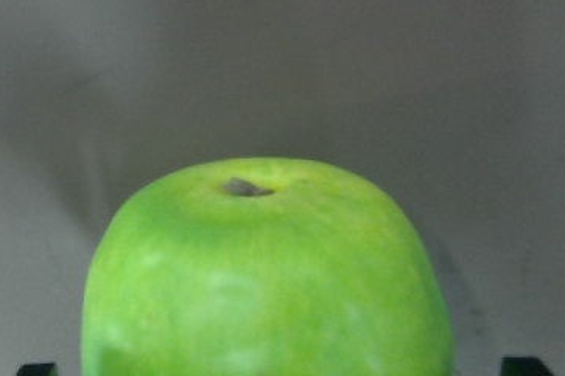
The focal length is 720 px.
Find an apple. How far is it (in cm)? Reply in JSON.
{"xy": [268, 341], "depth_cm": 13.7}
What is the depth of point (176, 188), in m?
0.164
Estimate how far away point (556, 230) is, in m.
0.180
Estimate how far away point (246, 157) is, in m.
0.178
